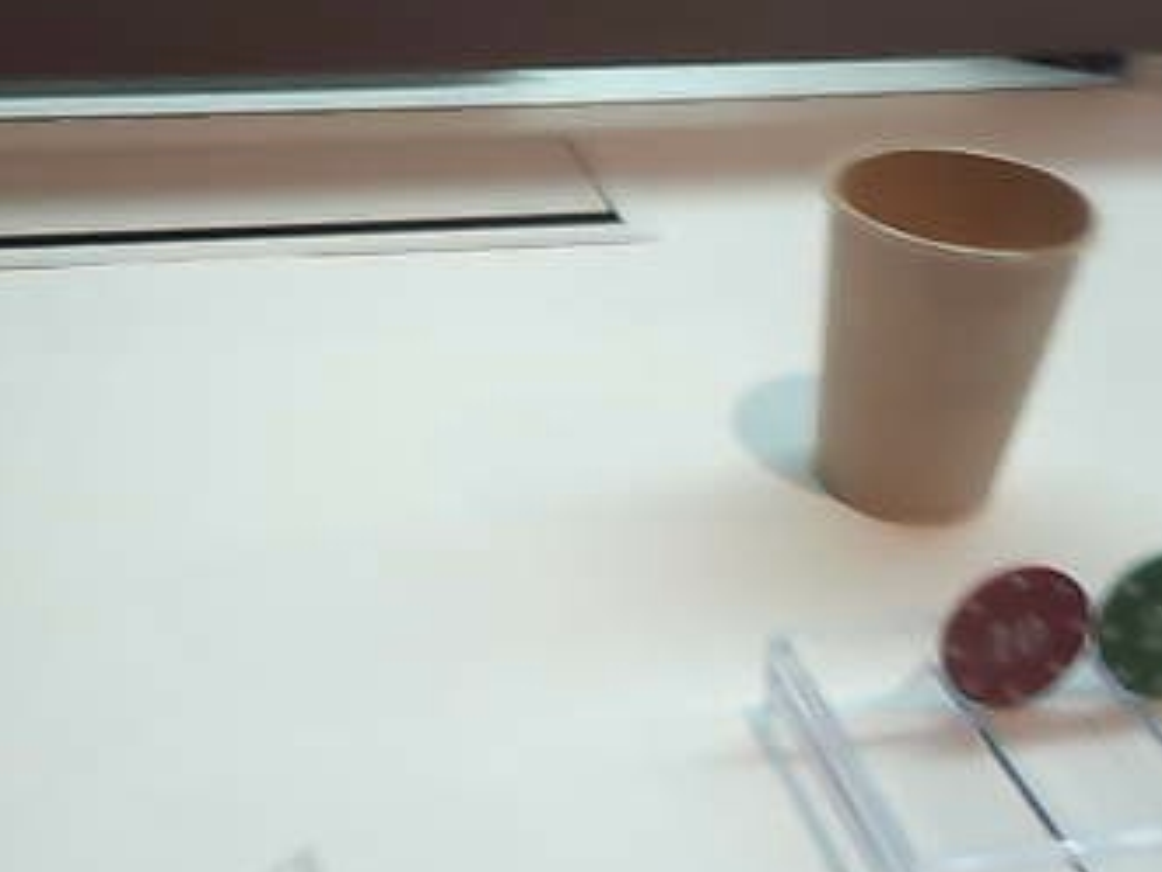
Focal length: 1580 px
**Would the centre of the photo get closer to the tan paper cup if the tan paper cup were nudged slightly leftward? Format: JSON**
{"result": "yes"}

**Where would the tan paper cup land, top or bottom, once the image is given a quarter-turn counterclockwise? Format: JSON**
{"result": "top"}

